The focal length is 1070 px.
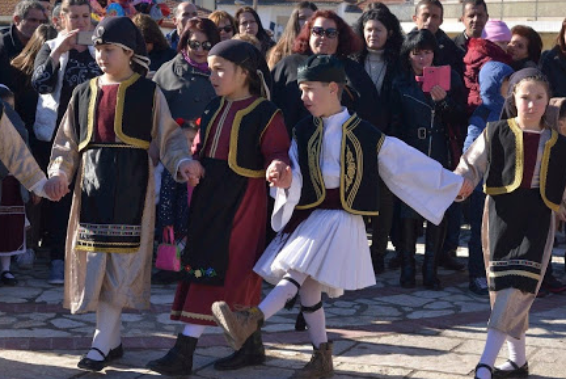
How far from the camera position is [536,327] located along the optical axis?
687 centimetres

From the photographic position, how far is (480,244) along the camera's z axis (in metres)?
7.94

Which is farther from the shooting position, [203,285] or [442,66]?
[442,66]

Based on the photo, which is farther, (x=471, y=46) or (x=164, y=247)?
(x=471, y=46)

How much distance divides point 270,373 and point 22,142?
1804 mm

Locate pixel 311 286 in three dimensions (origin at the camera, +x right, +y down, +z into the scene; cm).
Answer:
(15, 50, 556)

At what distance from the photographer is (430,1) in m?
8.59

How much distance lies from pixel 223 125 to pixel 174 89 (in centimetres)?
184

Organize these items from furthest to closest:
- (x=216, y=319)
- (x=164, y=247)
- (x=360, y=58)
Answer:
(x=360, y=58)
(x=164, y=247)
(x=216, y=319)

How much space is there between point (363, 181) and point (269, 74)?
6.43ft

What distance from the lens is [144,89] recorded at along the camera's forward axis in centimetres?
570

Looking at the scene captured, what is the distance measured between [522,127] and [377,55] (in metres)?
2.85

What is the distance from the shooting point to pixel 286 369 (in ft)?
18.9

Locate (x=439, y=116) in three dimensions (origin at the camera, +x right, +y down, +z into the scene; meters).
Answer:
(1.18, -0.55, 8.06)

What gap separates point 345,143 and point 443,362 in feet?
4.58

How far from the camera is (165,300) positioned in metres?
7.43

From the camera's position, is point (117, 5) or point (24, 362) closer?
point (24, 362)

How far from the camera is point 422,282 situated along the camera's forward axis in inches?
326

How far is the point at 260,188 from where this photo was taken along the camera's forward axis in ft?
18.6

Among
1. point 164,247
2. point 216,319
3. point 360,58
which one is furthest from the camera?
point 360,58

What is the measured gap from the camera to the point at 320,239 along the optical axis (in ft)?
17.6

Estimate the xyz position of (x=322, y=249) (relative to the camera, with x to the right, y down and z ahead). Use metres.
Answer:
(0.20, 0.30, 5.35)

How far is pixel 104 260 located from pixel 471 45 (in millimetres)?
3876
